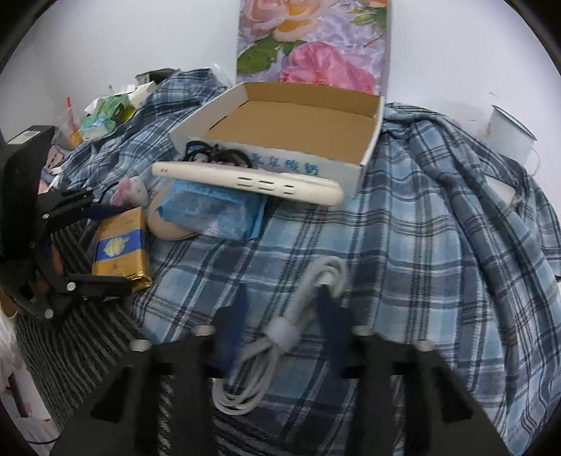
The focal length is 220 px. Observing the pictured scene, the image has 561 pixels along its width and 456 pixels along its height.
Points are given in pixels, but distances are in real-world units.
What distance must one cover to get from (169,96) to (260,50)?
215 mm

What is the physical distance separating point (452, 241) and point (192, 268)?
0.211m

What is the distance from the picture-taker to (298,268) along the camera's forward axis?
0.496ft

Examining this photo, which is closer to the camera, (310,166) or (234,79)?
(310,166)

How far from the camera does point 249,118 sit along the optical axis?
0.978ft

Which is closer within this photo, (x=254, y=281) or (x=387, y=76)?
(x=254, y=281)

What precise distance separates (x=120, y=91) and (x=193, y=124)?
18.38 inches

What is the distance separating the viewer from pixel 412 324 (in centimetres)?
11.5

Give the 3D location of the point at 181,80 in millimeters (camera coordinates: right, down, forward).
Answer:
(-230, -358, 369)

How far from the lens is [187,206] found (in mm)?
142

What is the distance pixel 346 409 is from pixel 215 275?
0.128m

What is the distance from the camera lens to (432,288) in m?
0.127

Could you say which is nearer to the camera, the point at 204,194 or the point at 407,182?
the point at 204,194

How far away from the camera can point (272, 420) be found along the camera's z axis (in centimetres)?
9.0

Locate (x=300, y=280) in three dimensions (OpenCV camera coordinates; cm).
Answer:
(1.4, 3.2, 14.6)

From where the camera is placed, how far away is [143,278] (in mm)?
139

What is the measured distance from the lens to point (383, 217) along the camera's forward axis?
0.547ft
